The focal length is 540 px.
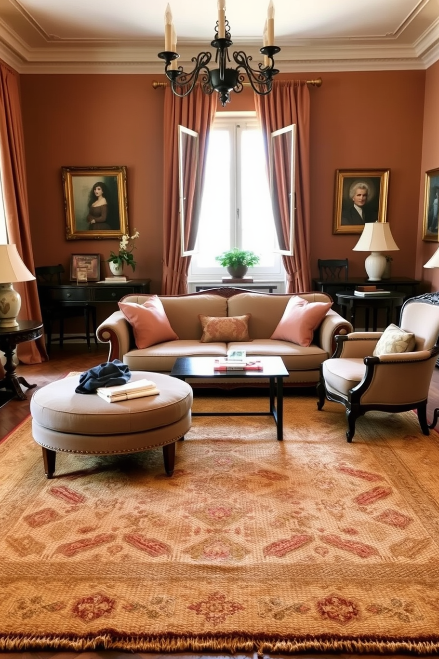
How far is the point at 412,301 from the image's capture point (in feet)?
13.5

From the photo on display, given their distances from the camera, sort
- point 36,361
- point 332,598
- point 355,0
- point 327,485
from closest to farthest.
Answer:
point 332,598 < point 327,485 < point 355,0 < point 36,361

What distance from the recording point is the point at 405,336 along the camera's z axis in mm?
3712

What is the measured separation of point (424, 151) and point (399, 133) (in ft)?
1.13

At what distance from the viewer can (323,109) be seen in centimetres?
624

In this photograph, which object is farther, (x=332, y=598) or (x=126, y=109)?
(x=126, y=109)

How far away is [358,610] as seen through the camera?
197 cm

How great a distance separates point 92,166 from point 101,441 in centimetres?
430

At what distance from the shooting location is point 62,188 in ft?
20.8

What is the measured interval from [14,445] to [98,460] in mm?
647

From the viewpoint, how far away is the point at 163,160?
245 inches

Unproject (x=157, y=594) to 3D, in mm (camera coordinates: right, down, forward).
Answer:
(-240, 1020, 2067)

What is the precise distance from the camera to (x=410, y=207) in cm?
640

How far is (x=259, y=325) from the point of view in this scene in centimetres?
497

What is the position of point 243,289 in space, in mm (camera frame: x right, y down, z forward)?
(231, -379, 5203)

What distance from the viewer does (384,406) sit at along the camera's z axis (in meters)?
3.58

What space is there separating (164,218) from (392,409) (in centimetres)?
364

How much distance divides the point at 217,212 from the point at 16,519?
4649mm

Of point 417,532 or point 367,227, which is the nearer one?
point 417,532

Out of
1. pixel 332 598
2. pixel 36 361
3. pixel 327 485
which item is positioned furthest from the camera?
pixel 36 361

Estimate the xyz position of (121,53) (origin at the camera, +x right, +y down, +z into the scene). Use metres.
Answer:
(-1.08, -3.03, 5.98)

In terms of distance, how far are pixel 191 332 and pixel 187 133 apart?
7.88ft

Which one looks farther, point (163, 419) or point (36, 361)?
point (36, 361)
